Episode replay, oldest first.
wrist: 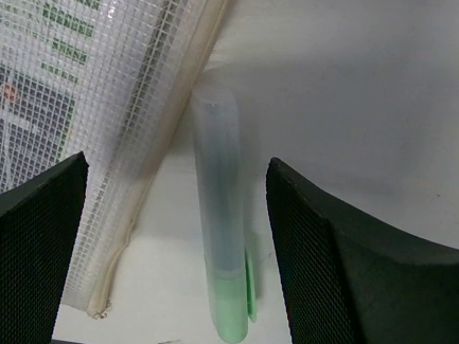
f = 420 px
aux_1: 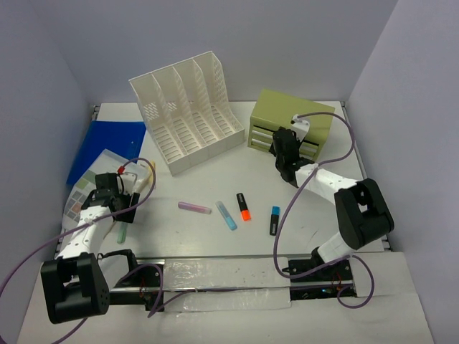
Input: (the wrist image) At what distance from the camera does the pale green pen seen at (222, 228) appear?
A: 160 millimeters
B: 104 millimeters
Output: A
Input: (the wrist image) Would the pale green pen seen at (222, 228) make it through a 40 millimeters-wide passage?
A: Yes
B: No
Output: A
